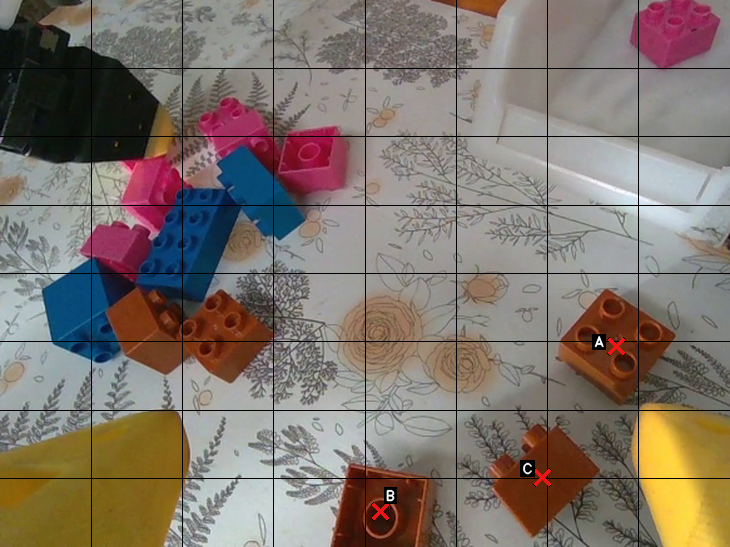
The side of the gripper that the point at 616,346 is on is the right.
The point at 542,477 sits 16 cm from the camera.
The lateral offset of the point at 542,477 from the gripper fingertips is 5 cm right.
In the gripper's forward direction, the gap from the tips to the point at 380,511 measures 5 cm.
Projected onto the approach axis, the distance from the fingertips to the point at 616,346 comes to 8 cm.
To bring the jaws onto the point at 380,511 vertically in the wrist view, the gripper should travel 9 cm down.
